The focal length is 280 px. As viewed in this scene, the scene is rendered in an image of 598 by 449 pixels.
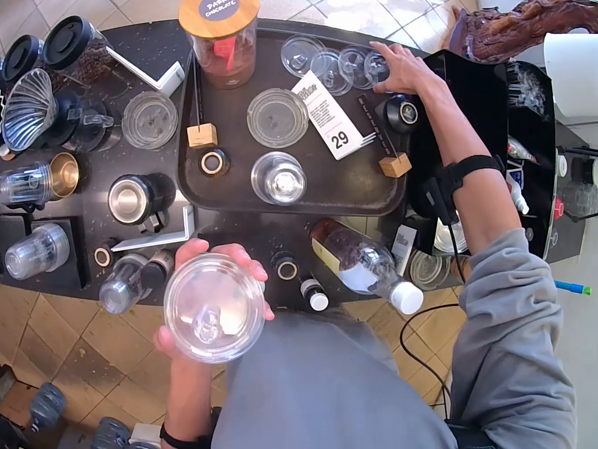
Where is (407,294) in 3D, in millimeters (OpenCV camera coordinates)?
(113, 73, 267)

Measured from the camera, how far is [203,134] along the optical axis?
1.364ft

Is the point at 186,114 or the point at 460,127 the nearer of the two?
the point at 460,127

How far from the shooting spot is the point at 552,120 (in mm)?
370

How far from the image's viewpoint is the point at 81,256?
0.45 m

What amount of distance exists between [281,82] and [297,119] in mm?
79

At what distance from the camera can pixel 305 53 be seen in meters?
0.46

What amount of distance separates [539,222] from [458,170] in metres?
0.45

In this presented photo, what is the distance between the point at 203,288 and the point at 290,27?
1.675 feet

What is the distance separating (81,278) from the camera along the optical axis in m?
0.46

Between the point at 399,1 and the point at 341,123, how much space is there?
63.40 inches

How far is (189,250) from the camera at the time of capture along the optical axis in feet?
0.75

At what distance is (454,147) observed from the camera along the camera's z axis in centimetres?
31.0

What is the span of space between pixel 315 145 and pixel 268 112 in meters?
0.11

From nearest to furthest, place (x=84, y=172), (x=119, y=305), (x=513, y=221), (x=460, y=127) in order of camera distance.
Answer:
(x=513, y=221) → (x=460, y=127) → (x=119, y=305) → (x=84, y=172)

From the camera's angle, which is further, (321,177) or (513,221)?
(321,177)

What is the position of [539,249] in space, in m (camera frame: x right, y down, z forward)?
(0.631, 0.069, 0.515)

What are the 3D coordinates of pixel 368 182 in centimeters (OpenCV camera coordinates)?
(14.4, -8.7, 55.5)

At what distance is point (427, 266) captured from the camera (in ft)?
2.11

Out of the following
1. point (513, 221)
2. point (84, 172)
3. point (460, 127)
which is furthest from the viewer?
point (84, 172)

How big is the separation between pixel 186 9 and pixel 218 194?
325mm

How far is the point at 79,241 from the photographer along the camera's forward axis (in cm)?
44.4
